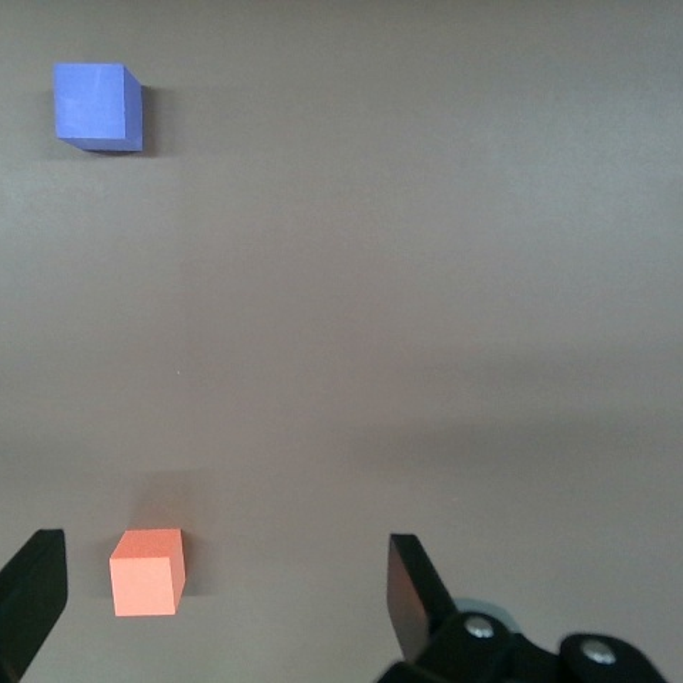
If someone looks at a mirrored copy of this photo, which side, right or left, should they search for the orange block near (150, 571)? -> right
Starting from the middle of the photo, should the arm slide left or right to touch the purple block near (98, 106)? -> left
